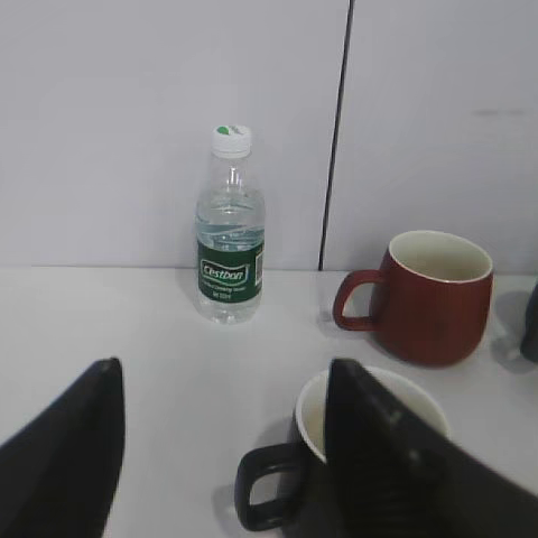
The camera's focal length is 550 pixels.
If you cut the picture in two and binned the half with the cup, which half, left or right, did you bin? Right
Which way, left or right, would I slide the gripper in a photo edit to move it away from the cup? Left
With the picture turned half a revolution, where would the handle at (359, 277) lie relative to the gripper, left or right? Left
